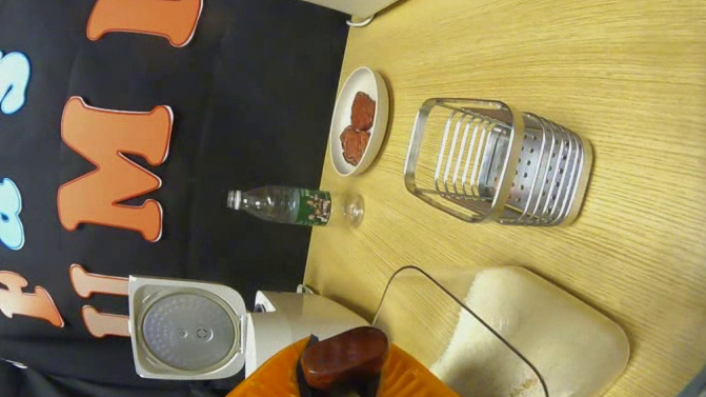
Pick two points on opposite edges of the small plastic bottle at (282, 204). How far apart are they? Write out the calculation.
Real size ≈ 21.7 cm
Edge pixels: (227, 199), (362, 212)
Apparent size = √((362 - 227)² + (212 - 199)²) = 136 px
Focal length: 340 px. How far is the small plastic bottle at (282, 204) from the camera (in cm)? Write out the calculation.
Depth = focal length × real size / apparent size = 340 × 21.7 / 136 = 54.2 cm
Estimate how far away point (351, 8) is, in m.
0.494
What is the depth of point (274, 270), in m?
0.883
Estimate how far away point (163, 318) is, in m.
0.503
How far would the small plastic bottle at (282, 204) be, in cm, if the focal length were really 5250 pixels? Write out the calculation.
Depth = focal length × real size / apparent size = 5250 × 21.7 / 136 = 837.7 cm
